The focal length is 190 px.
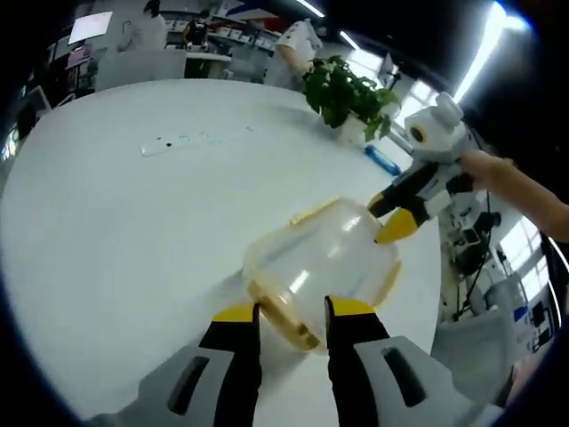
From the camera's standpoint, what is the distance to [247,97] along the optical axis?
623mm

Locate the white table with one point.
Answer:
(116, 232)

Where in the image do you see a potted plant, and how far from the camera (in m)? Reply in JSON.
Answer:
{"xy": [341, 88], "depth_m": 0.485}

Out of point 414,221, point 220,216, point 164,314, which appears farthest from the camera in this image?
point 220,216

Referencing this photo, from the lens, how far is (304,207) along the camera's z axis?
0.996ft

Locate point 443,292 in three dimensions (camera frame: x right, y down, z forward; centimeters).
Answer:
(189.1, 96.5, 159.9)

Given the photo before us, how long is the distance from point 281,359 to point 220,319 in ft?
0.357

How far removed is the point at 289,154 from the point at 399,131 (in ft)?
14.236

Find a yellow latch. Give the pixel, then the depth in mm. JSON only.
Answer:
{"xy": [276, 307], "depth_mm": 106}

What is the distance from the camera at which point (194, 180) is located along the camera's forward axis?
0.804 ft

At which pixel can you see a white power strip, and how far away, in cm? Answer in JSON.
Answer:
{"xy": [172, 140], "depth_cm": 28.2}

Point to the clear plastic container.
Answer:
[320,253]

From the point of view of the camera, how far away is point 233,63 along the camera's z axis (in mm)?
1440

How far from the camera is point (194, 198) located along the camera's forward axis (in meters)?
0.225

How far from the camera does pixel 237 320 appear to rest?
0.268ft

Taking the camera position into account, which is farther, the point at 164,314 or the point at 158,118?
the point at 158,118

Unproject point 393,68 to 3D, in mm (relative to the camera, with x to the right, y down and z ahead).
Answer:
(1212, -1710, 1456)

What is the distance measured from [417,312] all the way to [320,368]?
0.219 m

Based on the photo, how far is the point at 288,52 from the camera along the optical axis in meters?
0.916

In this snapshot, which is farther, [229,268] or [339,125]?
[339,125]

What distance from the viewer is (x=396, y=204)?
22.9cm

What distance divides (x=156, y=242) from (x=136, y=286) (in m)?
0.055
